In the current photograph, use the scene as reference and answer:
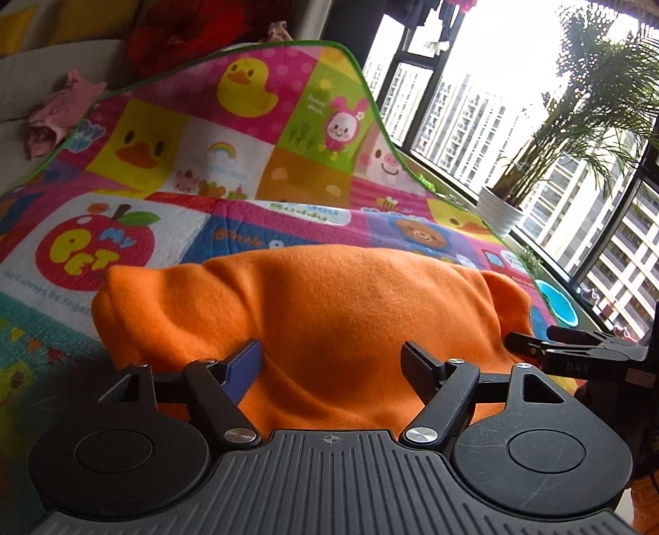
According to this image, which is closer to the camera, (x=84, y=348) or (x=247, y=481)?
(x=247, y=481)

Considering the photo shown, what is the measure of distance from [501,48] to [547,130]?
3.519 ft

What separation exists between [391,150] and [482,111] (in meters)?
2.120

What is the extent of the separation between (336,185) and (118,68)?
91.0 cm

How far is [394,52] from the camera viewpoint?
274.8cm

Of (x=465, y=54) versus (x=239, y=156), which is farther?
(x=465, y=54)

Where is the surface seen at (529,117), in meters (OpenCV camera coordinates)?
(1.470, -1.135, 1.712)

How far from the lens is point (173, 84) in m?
0.481

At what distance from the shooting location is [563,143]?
1.295m

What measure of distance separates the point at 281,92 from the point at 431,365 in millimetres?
562

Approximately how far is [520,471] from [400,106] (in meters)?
3.391

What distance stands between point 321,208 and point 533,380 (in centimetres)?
37.6

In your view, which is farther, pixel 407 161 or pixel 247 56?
pixel 407 161

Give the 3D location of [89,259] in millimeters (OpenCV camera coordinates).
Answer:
(-220, -11, 219)

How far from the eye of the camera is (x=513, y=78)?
1.740 m

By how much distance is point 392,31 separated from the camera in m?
2.689

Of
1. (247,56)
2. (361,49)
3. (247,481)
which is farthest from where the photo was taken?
(361,49)

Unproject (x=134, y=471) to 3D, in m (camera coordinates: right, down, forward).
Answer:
(-0.039, 0.040, 0.042)

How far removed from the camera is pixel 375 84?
10.189ft

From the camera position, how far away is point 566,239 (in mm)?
1745

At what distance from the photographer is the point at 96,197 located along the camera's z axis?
0.292 meters

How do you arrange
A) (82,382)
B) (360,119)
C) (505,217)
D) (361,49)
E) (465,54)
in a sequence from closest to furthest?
(82,382) → (360,119) → (361,49) → (505,217) → (465,54)

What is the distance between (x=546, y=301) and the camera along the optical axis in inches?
17.14
